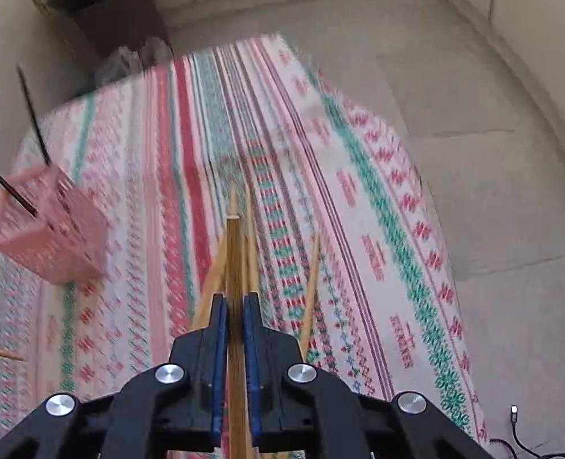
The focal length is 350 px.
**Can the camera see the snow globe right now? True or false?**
False

**So which is further, pixel (249, 195) or the pink basket?**
Pixel (249, 195)

**How far from the camera would you say pixel (242, 322) is (centimeters)?**
11.0 cm

